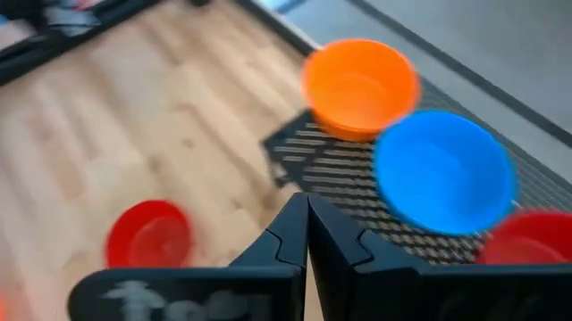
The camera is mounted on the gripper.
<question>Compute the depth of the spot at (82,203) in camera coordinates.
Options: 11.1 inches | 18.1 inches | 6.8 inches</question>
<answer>18.1 inches</answer>
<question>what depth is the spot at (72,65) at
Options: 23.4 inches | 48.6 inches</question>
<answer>23.4 inches</answer>
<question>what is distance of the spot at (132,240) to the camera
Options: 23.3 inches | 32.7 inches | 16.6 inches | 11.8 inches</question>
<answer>16.6 inches</answer>
